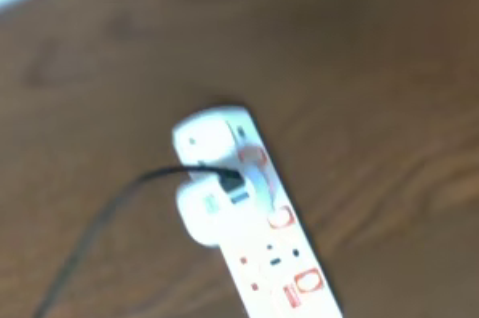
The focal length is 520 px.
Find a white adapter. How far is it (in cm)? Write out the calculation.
Location: (241, 219)
Edges: (221, 248), (296, 212)
Size in pixels = sqrt((296 - 221)**2 + (248 - 212)**2) = 83 px
Physical size ~ 6.6 cm
Depth = focal length * physical size / size in pixels = 520 * 6.6 / 83 = 41.3 cm
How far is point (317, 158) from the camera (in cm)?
43.9
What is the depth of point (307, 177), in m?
0.437
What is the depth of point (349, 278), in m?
0.418
